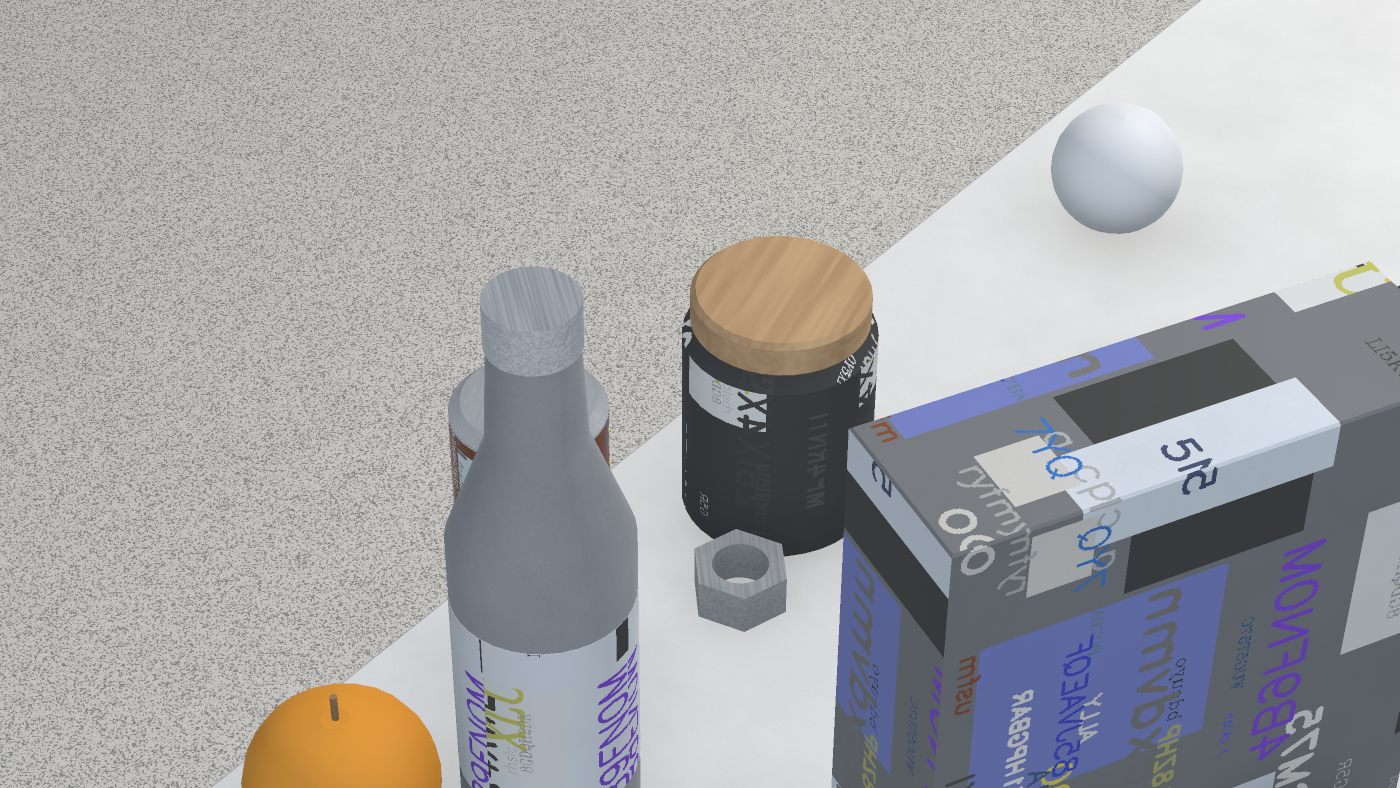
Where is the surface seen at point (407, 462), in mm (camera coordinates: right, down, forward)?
(-200, 47, 2081)

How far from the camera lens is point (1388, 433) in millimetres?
868

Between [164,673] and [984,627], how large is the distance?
3.845ft

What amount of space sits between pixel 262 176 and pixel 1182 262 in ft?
3.915

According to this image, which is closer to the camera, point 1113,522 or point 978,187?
point 1113,522

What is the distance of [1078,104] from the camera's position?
1.357 meters

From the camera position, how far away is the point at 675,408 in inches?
83.66

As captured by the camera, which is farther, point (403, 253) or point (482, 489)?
point (403, 253)

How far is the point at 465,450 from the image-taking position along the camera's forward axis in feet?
3.239

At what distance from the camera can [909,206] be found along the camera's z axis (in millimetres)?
2305

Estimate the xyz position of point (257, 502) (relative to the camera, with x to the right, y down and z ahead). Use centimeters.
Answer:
(-29.8, 7.3, 204.9)

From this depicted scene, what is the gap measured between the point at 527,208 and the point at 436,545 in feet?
1.228

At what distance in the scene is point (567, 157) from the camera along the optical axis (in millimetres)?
2351

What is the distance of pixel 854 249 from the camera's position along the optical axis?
2.264 metres

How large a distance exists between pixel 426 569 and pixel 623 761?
40.48 inches

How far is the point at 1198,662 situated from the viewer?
894mm

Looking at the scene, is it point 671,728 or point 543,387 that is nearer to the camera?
point 543,387

